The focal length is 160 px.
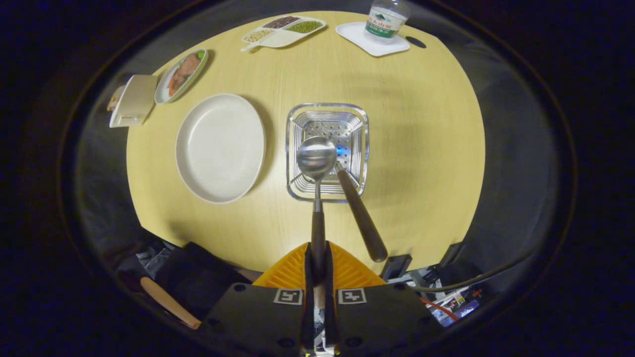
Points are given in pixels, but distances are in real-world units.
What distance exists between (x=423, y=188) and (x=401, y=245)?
0.453ft

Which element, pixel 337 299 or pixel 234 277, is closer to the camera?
pixel 337 299

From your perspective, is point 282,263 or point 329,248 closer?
point 282,263

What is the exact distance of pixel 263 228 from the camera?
28.4cm

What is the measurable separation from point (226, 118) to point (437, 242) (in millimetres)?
523

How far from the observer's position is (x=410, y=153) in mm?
239

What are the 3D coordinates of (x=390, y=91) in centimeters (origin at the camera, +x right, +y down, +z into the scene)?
(11.9, -18.2, 21.4)

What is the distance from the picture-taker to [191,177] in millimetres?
253

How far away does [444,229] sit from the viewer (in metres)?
0.27

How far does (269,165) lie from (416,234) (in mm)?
315

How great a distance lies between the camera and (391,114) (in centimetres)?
22.5

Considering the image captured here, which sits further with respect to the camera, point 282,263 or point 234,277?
point 234,277

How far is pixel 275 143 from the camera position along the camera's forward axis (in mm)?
246

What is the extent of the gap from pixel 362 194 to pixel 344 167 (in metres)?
0.06

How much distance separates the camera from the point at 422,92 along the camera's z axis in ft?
0.68

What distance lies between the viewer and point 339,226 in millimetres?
273

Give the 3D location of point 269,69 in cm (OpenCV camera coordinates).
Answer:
(-9.2, -24.0, 21.0)

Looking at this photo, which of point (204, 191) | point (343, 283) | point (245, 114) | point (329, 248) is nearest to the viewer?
point (343, 283)

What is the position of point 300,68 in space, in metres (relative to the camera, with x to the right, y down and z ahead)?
(-0.034, -0.231, 0.209)

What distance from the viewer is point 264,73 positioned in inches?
8.37

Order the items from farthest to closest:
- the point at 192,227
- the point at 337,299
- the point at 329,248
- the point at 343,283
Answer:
the point at 192,227 > the point at 329,248 > the point at 343,283 > the point at 337,299

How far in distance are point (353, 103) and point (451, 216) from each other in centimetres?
32.9

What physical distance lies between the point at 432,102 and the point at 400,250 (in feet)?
1.13
